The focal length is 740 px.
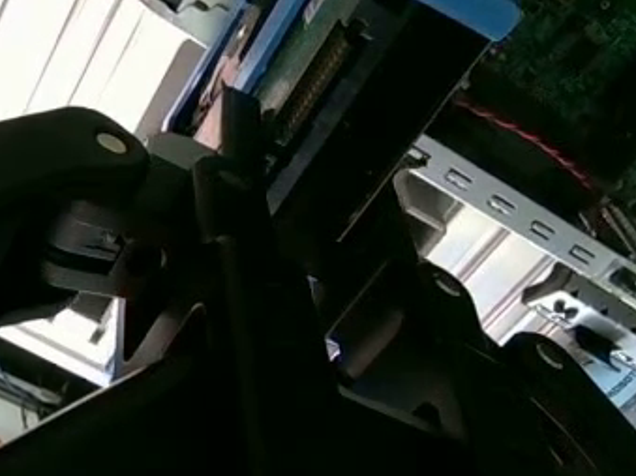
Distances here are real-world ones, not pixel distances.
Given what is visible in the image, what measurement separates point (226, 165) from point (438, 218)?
371mm

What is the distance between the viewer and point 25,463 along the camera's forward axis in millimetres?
64

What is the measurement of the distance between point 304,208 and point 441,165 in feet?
0.597

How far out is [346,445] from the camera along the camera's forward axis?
0.253 ft

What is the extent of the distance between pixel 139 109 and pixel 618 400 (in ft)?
1.291

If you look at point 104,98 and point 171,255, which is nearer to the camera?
point 171,255

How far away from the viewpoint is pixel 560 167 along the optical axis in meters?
0.323

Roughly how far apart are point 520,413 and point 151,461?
49 mm

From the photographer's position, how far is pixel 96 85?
1.536 feet

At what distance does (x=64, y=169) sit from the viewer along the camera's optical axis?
0.317 ft

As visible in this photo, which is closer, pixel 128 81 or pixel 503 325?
pixel 128 81

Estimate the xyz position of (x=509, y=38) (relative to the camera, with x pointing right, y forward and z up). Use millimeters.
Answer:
(109, 439, 115)

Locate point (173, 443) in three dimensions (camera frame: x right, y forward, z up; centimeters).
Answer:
(-1.5, 7.5, -2.1)

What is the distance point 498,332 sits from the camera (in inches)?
22.43

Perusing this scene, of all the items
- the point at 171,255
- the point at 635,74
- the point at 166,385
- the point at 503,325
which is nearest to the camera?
the point at 166,385

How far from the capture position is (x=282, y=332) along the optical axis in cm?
8.8

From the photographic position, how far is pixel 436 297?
0.392ft

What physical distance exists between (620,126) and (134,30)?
288 mm

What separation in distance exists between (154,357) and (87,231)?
0.021 m

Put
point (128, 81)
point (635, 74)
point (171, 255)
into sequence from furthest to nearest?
1. point (128, 81)
2. point (635, 74)
3. point (171, 255)

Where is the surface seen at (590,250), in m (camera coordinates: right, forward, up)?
(0.115, 0.331, -0.005)

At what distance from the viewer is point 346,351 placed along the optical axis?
128 millimetres
